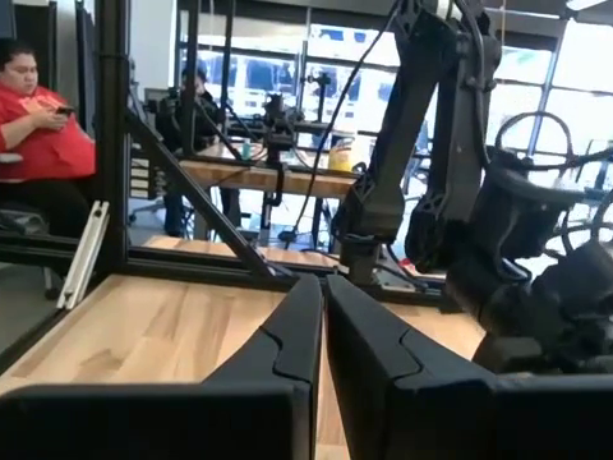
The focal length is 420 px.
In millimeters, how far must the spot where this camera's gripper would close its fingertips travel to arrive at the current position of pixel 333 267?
547

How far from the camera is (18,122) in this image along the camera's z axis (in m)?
1.97

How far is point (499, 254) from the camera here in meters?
0.33

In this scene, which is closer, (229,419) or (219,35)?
(229,419)

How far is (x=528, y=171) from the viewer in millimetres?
324

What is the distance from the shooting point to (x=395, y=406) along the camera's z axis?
2.37 inches

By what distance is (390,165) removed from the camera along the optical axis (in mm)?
536

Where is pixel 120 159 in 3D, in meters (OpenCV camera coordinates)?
(-0.246, -0.094, 0.538)

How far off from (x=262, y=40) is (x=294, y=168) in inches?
102.70

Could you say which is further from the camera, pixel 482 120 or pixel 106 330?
pixel 106 330

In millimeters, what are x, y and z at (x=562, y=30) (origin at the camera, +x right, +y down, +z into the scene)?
(2524, -1973, 4138)

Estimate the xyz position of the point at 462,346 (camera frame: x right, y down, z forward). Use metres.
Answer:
(0.190, 0.142, 0.512)

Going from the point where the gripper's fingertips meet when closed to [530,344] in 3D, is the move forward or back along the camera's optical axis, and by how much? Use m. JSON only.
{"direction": "forward", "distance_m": 0.153}

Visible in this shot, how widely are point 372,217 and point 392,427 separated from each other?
0.52 meters

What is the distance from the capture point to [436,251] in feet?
1.25

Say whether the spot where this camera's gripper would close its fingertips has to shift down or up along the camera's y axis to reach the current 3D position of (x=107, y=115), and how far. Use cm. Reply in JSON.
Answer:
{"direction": "up", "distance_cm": 16.4}

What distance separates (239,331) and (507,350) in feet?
1.00

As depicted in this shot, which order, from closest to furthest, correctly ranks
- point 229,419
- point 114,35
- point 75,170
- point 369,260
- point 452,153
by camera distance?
1. point 229,419
2. point 452,153
3. point 114,35
4. point 369,260
5. point 75,170

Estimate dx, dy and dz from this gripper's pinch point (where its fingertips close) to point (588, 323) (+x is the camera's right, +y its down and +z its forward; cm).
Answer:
(16.3, 3.9, 14.5)

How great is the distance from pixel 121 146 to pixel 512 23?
15.541ft

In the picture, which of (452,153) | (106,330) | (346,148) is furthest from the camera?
(346,148)

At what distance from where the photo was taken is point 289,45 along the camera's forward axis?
3.76 m

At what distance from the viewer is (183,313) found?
19.80 inches

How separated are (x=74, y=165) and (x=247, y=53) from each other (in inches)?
83.38

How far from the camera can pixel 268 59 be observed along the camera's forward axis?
12.144ft
